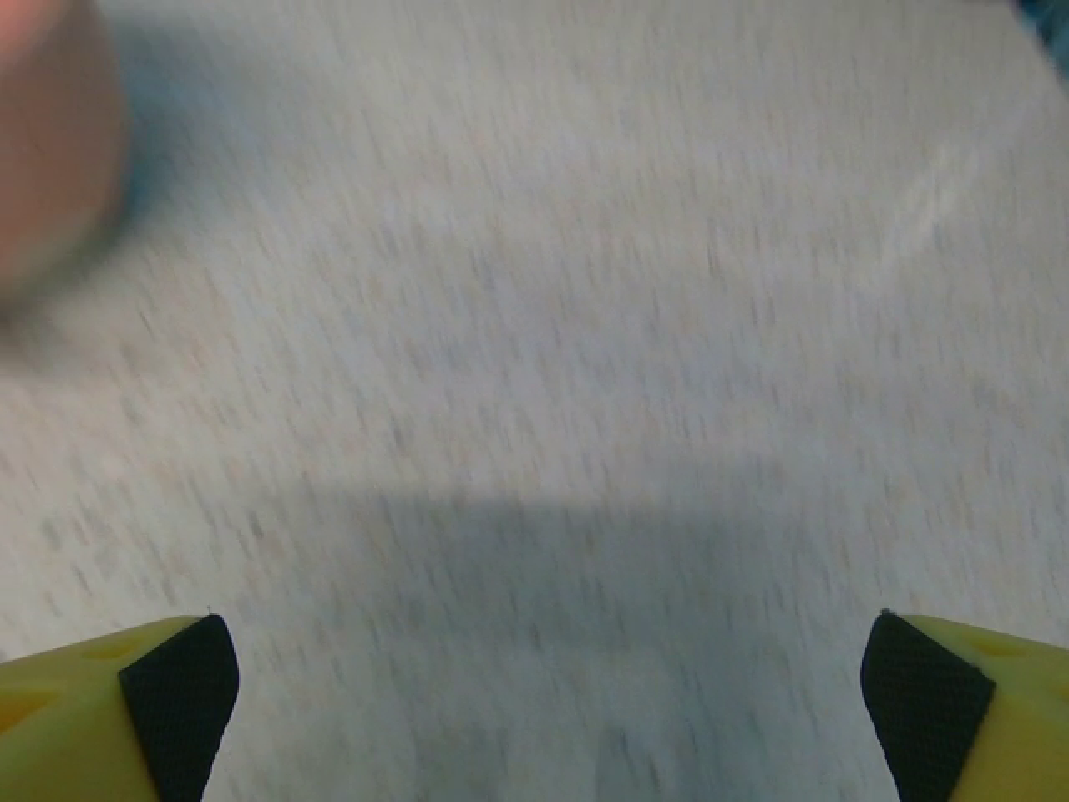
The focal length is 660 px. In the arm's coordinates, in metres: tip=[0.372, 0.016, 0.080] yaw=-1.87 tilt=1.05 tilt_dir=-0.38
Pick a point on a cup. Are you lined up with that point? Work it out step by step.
Cup: at (50, 151)
Going straight down, the gripper lands at: (503, 721)
Offset right in the picture ≈ -0.120 m
Offset up in the picture ≈ 0.118 m
Picture right, in the arm's axes = (cos(yaw), sin(yaw)) = (cos(-1.87), sin(-1.87)) = (-0.295, -0.956)
Picture up, in the arm's axes = (-sin(yaw), cos(yaw)) = (0.956, -0.295)
Move = offset right × picture right + offset up × picture up = -0.120 × (-0.295, -0.956) + 0.118 × (0.956, -0.295) = (0.148, 0.080) m
Target = tip + move = (0.372, 0.016) + (0.148, 0.080) = (0.520, 0.096) m
Distance to move = √(0.148² + 0.080²) = 0.168 m
Lined up (within 0.02 m)? 0.168 ≥ 0.02, so no
